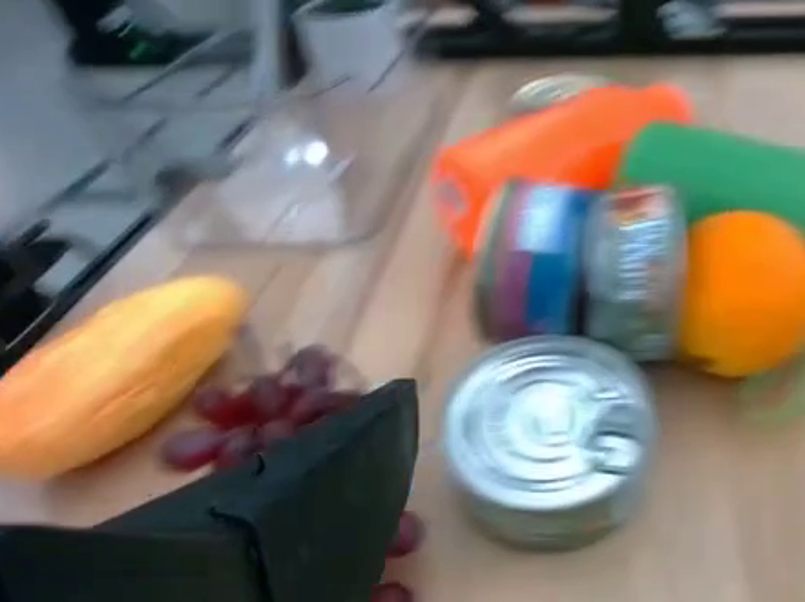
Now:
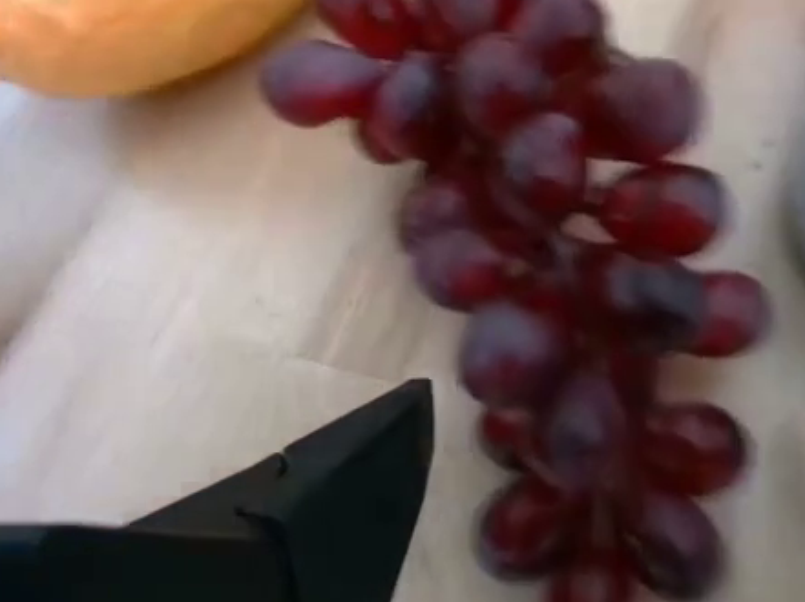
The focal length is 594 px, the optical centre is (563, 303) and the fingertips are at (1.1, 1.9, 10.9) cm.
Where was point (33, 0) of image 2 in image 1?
[25, 434]
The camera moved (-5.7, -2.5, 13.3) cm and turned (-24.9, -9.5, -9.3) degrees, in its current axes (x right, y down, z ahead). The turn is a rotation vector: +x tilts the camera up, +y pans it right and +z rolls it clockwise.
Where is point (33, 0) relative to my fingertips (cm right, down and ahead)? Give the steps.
In image 1: (25, 434)
Lens distortion: small
Corrected for the turn = (25, 434) rotated by (24.9, 9.5, 9.3) degrees = (178, 98)
Shift in x = 178 - 33 = 145 px
Pixels from centre = 178 - 563 = -385 px
Depth = (focal length * move right - pixels from centre * move ahead) / shift = (594 * (-5.7) - (-385) * 13.3) / 145 = (-3385.8 - (-5120.5)) / 145 = 1734.7 / 145 = 12.0 cm
Right of the camera = (x - centre x) * depth / focal length = (33 - 563) * 12.0 / 594 = -10.7 cm
Down from the camera = (y - centre y) * depth / focal length = (0 - 303) * 12.0 / 594 = -6.1 cm
From the fingertips = (right, down, depth) - fingertips = (-10.7, -6.1, 12.0) - (1.1, 1.9, 10.9) = (-11.8, -8.0, 1.1) cm
Is that point where the fingertips would close? no
